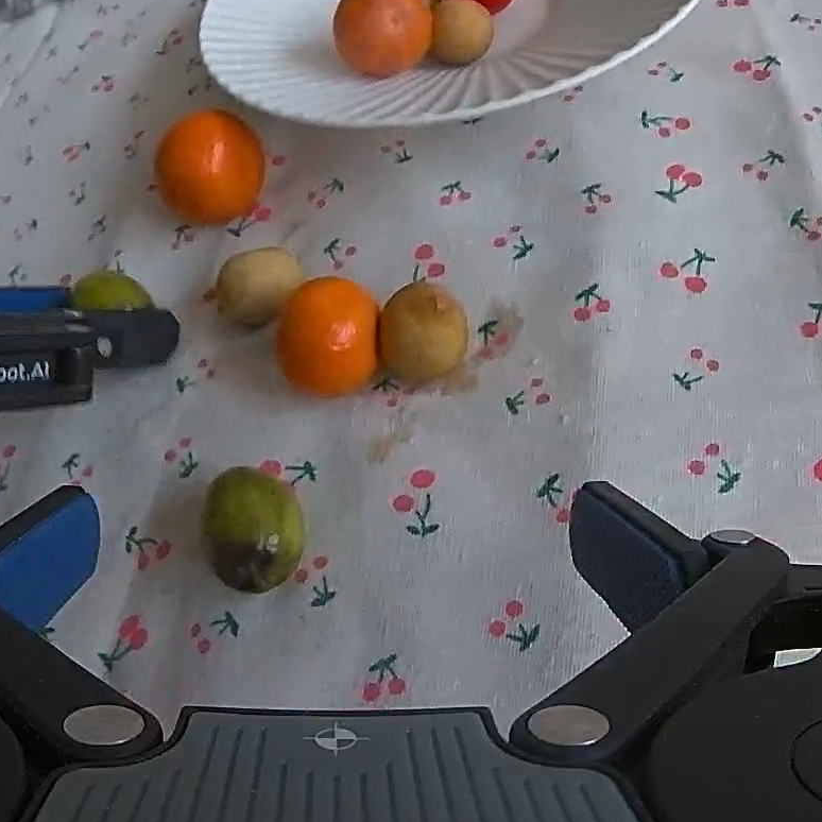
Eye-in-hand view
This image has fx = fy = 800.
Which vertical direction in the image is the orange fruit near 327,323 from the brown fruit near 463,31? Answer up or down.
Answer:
down
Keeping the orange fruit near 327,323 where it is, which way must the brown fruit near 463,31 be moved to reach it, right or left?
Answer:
left
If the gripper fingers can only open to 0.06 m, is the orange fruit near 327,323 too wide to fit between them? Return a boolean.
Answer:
false
